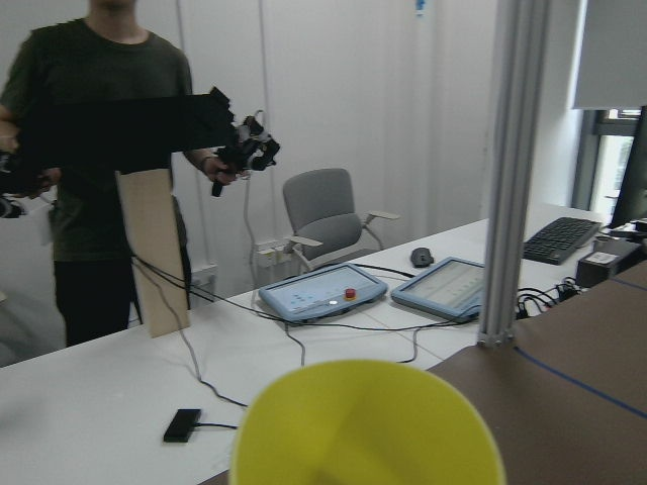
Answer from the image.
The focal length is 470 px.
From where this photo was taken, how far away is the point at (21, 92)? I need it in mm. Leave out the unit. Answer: 1090
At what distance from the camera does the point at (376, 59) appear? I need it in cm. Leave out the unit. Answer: 274.2
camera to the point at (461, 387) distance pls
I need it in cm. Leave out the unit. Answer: 69.8
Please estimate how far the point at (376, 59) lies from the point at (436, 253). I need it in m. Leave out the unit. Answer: 1.700
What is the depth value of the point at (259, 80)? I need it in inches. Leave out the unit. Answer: 93.4
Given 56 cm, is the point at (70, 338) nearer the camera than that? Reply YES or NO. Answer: NO
